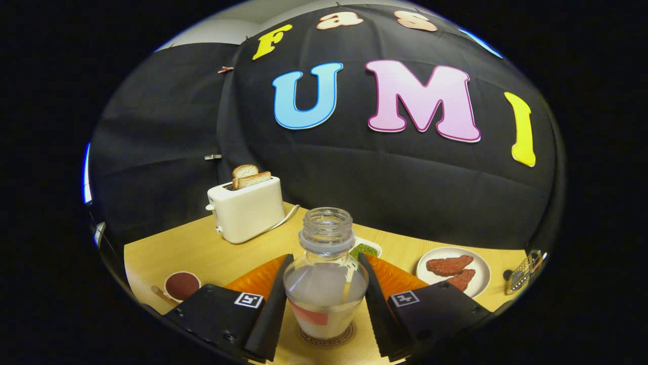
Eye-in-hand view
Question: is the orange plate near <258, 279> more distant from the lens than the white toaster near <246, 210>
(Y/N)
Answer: N

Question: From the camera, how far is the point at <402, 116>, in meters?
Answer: 0.394 m

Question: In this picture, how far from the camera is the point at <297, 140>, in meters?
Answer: 0.593 m

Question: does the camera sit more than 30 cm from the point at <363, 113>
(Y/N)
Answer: Y

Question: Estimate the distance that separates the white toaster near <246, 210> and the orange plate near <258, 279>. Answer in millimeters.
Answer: 341 mm

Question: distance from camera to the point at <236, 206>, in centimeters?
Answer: 36.9 cm

